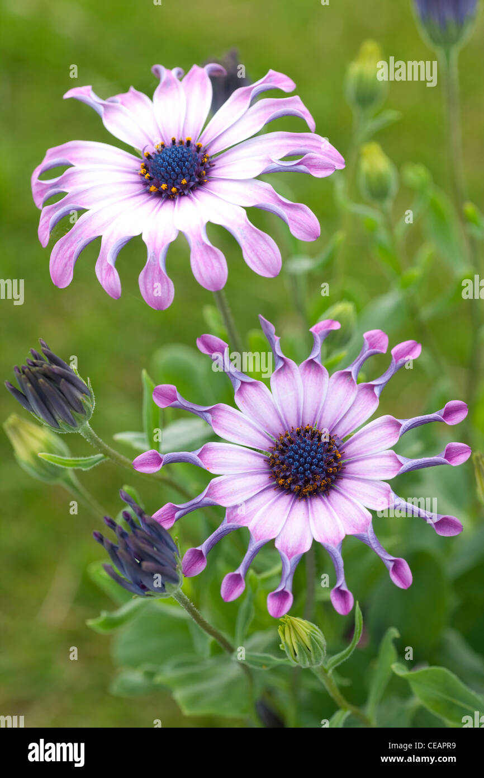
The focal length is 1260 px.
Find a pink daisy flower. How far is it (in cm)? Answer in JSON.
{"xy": [303, 461], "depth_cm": 21.8}
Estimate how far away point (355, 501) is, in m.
0.213
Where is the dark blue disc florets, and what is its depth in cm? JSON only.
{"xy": [305, 460], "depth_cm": 21.8}
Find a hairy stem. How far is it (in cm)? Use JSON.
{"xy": [126, 460], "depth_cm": 23.7}
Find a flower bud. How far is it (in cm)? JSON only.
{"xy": [142, 554], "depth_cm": 21.2}
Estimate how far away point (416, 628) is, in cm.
30.3
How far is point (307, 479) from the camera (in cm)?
21.9
